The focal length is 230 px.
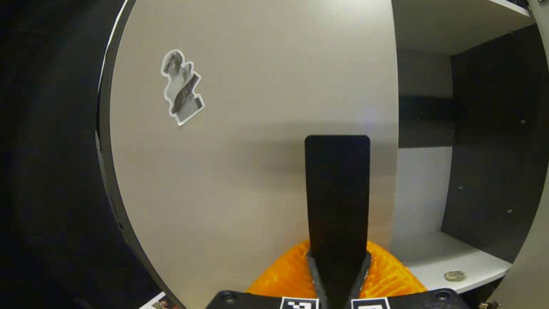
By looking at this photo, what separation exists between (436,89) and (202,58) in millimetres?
445

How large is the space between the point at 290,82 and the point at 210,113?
2.35 inches

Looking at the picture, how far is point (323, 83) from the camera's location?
14.0 centimetres

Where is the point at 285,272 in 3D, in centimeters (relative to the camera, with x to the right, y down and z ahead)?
(0.1, 7.2, 10.9)

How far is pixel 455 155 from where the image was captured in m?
0.358

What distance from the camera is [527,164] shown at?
0.509ft

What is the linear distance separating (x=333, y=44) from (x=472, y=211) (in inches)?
15.77

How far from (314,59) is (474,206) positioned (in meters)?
0.393

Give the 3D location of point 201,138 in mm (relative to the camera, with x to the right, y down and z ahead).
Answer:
(-53, -12, 158)

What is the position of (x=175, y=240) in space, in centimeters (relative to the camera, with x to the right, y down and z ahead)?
(-9.3, 8.5, 17.9)

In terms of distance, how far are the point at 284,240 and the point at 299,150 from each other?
80 millimetres

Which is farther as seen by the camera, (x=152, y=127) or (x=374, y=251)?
(x=152, y=127)

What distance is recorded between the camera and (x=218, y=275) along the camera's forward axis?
0.183 meters

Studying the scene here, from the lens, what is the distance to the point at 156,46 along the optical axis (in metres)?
0.151

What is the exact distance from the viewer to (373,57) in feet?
0.434

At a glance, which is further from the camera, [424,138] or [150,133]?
[424,138]

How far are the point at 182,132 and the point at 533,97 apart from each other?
14.96 inches

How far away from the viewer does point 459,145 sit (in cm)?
34.0

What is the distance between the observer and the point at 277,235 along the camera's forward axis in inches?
6.49

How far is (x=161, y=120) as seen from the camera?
16.0cm

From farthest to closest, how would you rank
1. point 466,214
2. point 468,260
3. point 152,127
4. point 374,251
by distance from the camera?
point 466,214 → point 468,260 → point 152,127 → point 374,251

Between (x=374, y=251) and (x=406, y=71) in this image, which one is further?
(x=406, y=71)

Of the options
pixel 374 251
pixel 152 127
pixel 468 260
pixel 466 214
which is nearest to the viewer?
pixel 374 251
